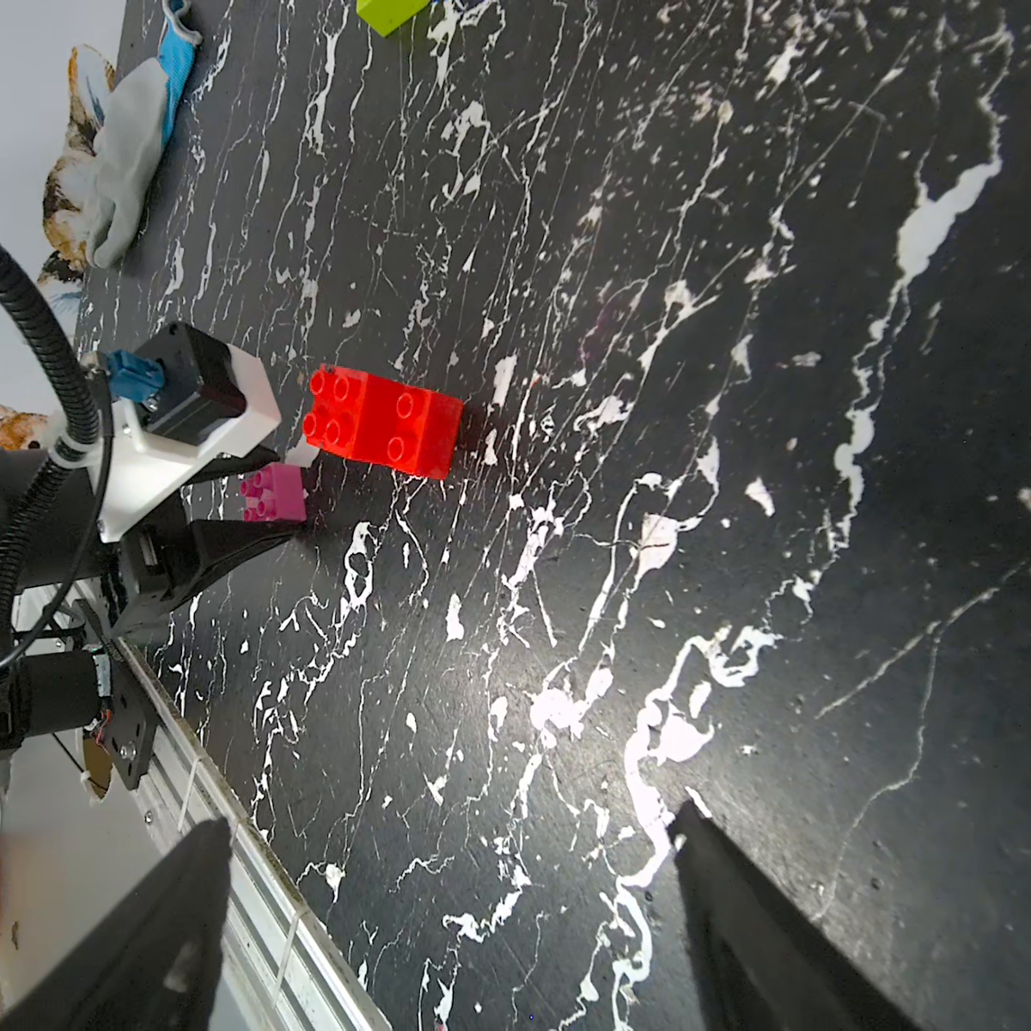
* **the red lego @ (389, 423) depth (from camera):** 23 cm
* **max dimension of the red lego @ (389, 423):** 6 cm
